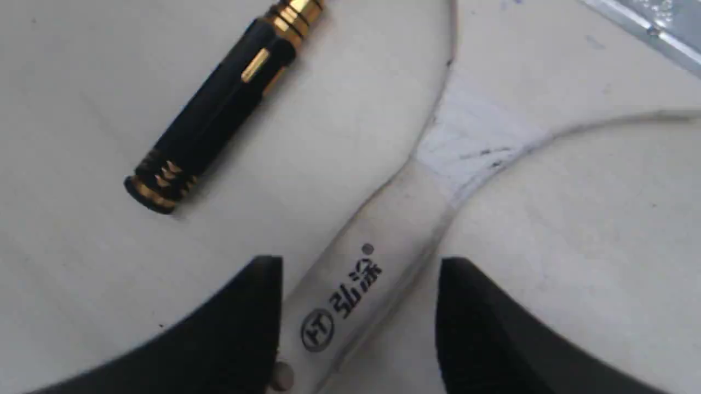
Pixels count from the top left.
From the viewpoint of this photo, the paintbrush at column 394, row 219 is 15.1 centimeters away.
The z-distance from the camera to the spot at pixel column 619, row 47 is 14.5 centimeters.
Straight-line distance, the paintbrush at column 394, row 219 to the spot at pixel column 622, row 224: 6.5 centimeters.
For the spot at pixel column 482, row 341 versus the spot at pixel column 120, row 249, closer to the camera is the spot at pixel column 482, row 341.
